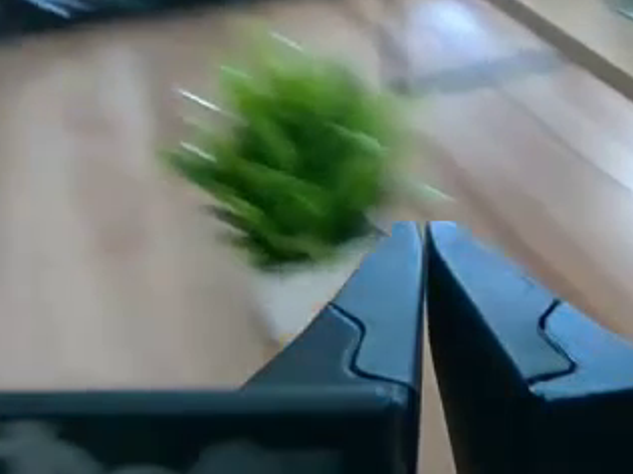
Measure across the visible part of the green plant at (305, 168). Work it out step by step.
Real span ≈ 8.3 cm
Edges: (221, 112), (371, 213)
Apparent span = sqrt((371 - 221)^2 + (213 - 112)^2) = 181 px
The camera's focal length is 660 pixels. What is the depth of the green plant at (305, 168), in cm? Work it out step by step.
Distance = focal length * real span / apparent span = 660 * 8.3 / 181 = 30.3 cm
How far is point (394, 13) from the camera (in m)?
0.693
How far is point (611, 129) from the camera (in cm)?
52.3
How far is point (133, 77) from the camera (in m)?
0.572
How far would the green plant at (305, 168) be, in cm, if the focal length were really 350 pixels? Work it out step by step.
Distance = focal length * real span / apparent span = 350 * 8.3 / 181 = 16.0 cm
